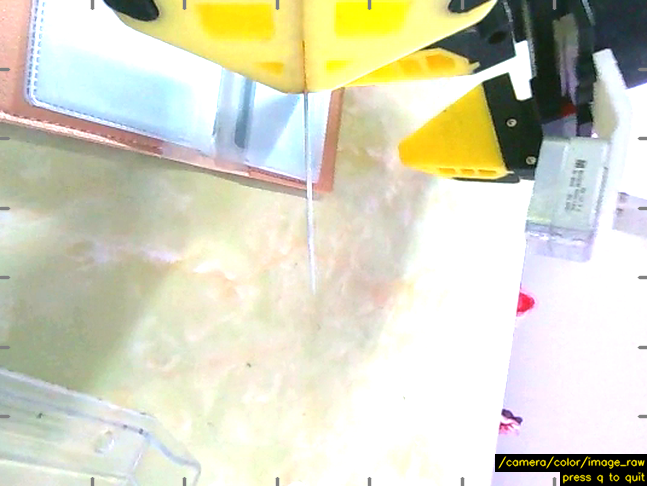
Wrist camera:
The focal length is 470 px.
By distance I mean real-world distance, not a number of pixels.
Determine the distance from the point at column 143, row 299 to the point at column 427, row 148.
189 mm

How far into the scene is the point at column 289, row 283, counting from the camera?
233 mm

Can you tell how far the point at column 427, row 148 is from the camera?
284 mm

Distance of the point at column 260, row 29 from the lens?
70 mm

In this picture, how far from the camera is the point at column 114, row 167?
153 mm

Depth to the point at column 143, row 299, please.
167 mm

